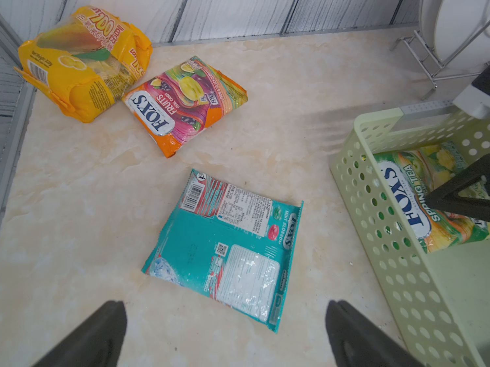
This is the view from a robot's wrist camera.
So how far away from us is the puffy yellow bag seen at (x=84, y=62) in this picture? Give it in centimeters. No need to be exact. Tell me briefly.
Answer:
About 32 centimetres from the camera.
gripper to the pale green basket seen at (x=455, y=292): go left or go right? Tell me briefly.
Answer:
Should be right.
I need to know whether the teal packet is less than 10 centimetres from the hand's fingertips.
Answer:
No.
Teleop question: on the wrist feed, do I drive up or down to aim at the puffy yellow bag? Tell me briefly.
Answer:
I'd say up.
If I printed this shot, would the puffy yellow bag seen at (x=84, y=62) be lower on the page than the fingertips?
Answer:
No.
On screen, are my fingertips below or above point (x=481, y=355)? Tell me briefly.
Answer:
In the image, the fingertips are above point (x=481, y=355).
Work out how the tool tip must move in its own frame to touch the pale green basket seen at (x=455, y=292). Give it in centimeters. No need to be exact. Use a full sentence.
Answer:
Move 26 centimetres to the right, 12 centimetres down and 10 centimetres forward.
